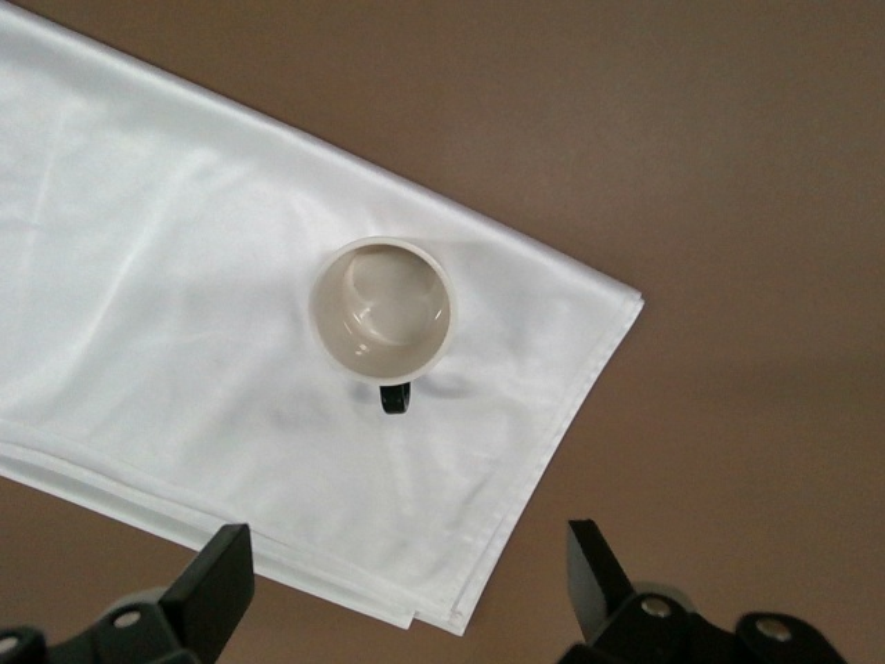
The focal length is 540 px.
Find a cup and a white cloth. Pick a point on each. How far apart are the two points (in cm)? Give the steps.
Cup: at (382, 298), depth: about 42.2 cm
White cloth: at (173, 400), depth: about 44.4 cm
Offset across the image: about 19.6 cm
Depth offset = 44.4 - 42.2 = 2.2 cm
Straight-line distance = sqrt(offset across the image^2 + depth offset^2) = sqrt(19.6^2 + 2.2^2) = 19.7 cm
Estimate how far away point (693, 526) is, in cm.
46.0
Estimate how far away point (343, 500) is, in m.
0.461
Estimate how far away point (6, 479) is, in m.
0.461
